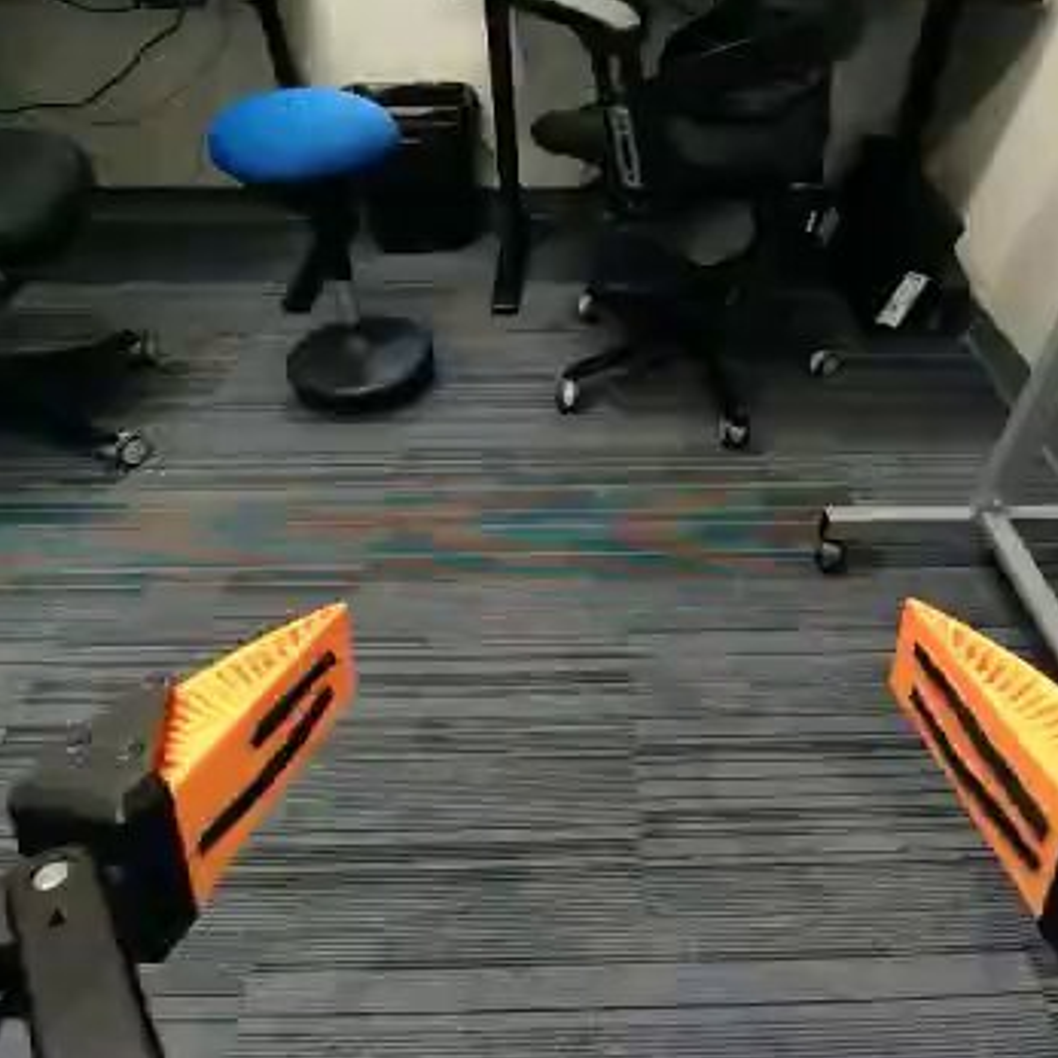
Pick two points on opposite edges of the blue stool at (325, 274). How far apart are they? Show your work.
True span ≈ 63.3 cm
Endpoints: (296, 91), (348, 413)
Apparent span = √((348 - 296)² + (413 - 91)²) = 326 px
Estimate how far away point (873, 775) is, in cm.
102.4
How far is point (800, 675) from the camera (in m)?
1.14
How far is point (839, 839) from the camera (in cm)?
96.3
